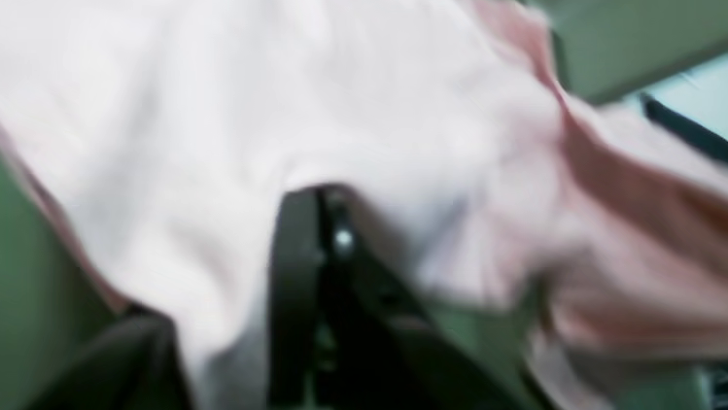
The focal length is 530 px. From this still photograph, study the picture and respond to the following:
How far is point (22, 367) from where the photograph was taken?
0.631 ft

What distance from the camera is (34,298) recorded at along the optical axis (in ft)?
0.67

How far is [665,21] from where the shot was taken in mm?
609

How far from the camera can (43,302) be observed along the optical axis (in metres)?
0.21

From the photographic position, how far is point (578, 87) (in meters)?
0.67

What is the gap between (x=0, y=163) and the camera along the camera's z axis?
20.8cm

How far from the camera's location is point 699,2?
58.9 centimetres
